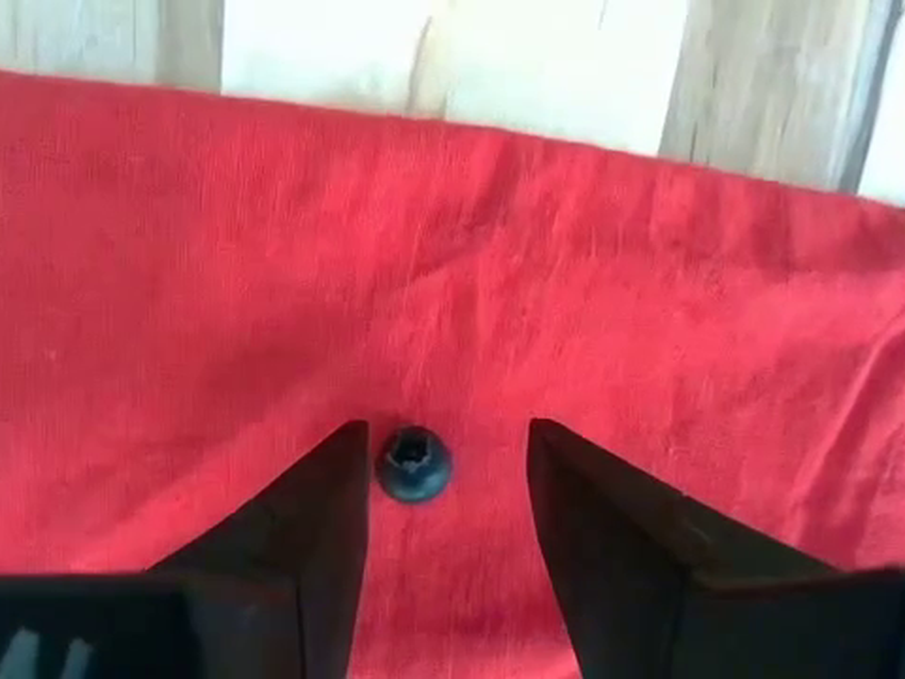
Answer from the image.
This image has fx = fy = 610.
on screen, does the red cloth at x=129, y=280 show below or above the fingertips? In the image, the red cloth at x=129, y=280 is above the fingertips.
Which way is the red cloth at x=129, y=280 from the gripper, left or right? It's left for the red cloth at x=129, y=280.
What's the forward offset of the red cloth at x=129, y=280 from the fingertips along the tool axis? 1.4 centimetres.
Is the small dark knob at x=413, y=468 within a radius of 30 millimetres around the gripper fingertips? yes
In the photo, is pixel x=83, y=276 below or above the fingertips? In the photo, pixel x=83, y=276 is above the fingertips.
